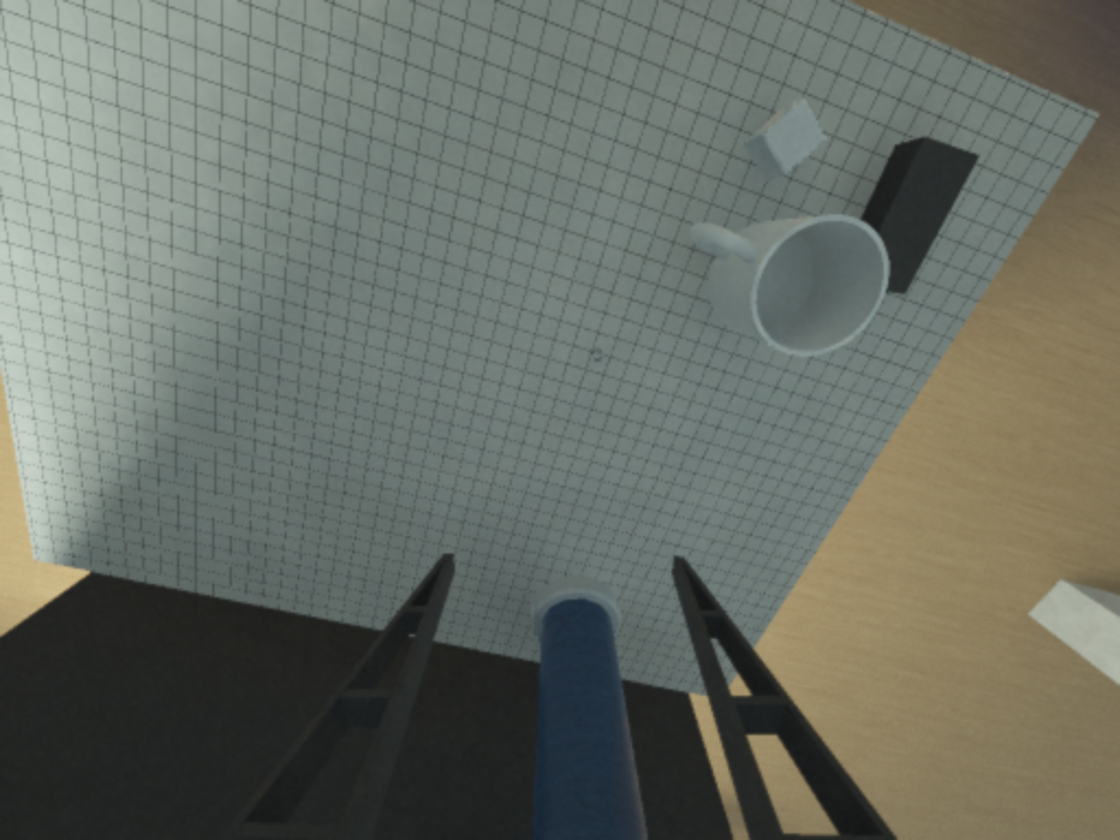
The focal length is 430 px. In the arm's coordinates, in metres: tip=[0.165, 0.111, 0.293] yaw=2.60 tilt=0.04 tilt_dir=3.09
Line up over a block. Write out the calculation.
Block: pixel (784, 141)
Where the gripper would land: (555, 371)
Offset right in the picture ≈ 0.140 m
Offset up in the picture ≈ 0.155 m
Picture right, in the arm's axes = (cos(yaw), sin(yaw)) = (cos(2.60), sin(2.60)) = (-0.857, 0.516)
Picture up, in the arm's axes = (-sin(yaw), cos(yaw)) = (-0.516, -0.857)
Move = offset right · picture right + offset up · picture up = 0.140 · (-0.857, 0.516) + 0.155 · (-0.516, -0.857) = (-0.200, -0.061) m
Target = tip + move = (0.165, 0.111) + (-0.200, -0.061) = (-0.035, 0.050) m
Length of the move = √((-0.200)² + (-0.061)²) = 0.209 m
Lined up before the move (within 0.02 m)? 0.209 ≥ 0.02, so no
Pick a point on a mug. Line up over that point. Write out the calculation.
Mug: pixel (799, 281)
Where the gripper would land: (555, 371)
Offset right in the picture ≈ 0.182 m
Offset up in the picture ≈ 0.071 m
Picture right, in the arm's axes = (cos(yaw), sin(yaw)) = (cos(2.60), sin(2.60)) = (-0.857, 0.516)
Picture up, in the arm's axes = (-sin(yaw), cos(yaw)) = (-0.516, -0.857)
Move = offset right · picture right + offset up · picture up = 0.182 · (-0.857, 0.516) + 0.071 · (-0.516, -0.857) = (-0.193, 0.033) m
Target = tip + move = (0.165, 0.111) + (-0.193, 0.033) = (-0.028, 0.144) m
Length of the move = √((-0.193)² + 0.033²) = 0.196 m
Lined up before the move (within 0.02 m)? 0.196 ≥ 0.02, so no
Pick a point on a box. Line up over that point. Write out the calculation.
Box: pixel (915, 202)
Where the gripper would land: (555, 371)
Offset right in the picture ≈ 0.236 m
Offset up in the picture ≈ 0.122 m
Picture right, in the arm's axes = (cos(yaw), sin(yaw)) = (cos(2.60), sin(2.60)) = (-0.857, 0.516)
Picture up, in the arm's axes = (-sin(yaw), cos(yaw)) = (-0.516, -0.857)
Move = offset right · picture right + offset up · picture up = 0.236 · (-0.857, 0.516) + 0.122 · (-0.516, -0.857) = (-0.265, 0.017) m
Target = tip + move = (0.165, 0.111) + (-0.265, 0.017) = (-0.100, 0.128) m
Length of the move = √((-0.265)² + 0.017²) = 0.266 m
Lined up before the move (within 0.02 m)? 0.266 ≥ 0.02, so no
